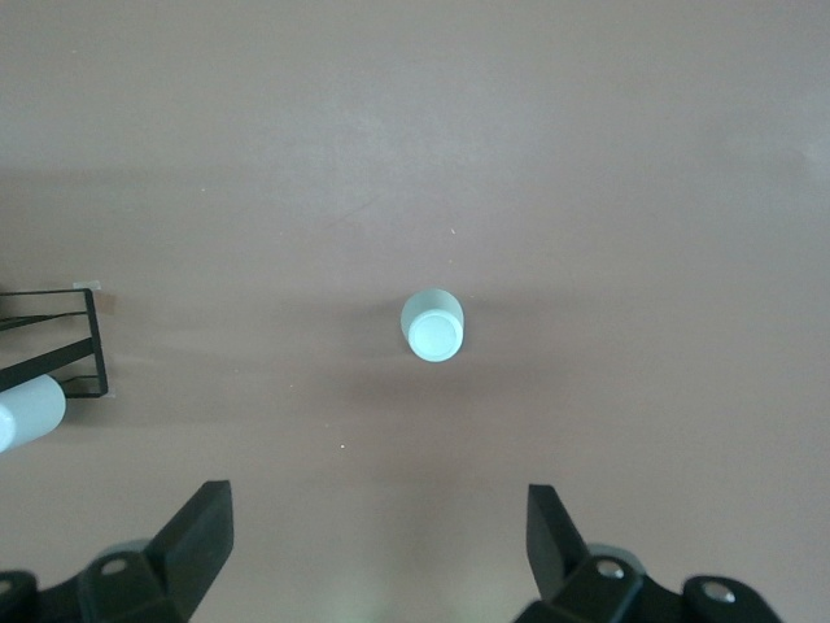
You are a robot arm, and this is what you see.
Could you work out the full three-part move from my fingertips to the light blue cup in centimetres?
right by 3.0, up by 1.7, forward by 35.6

